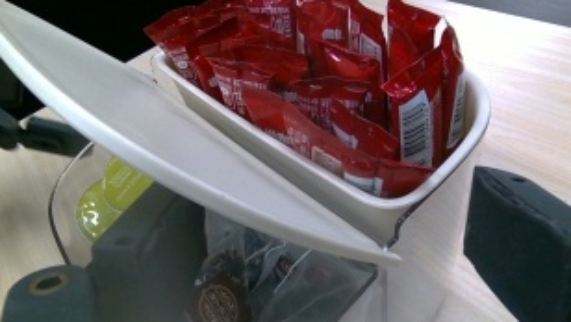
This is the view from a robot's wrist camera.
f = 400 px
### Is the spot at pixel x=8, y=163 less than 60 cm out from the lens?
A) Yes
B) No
A

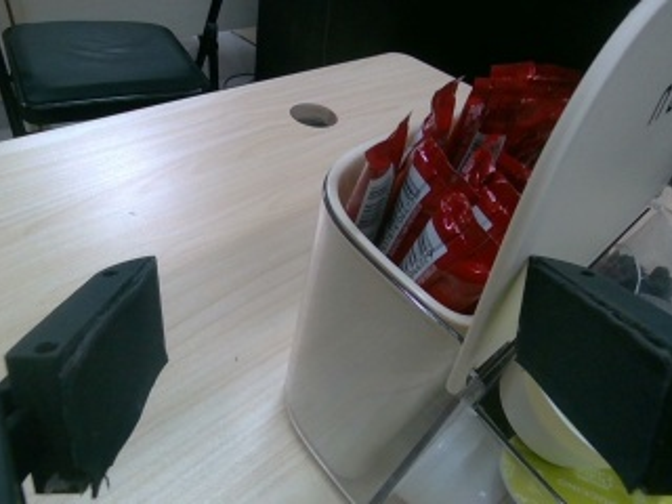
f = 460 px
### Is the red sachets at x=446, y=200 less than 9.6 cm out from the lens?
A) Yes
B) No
B

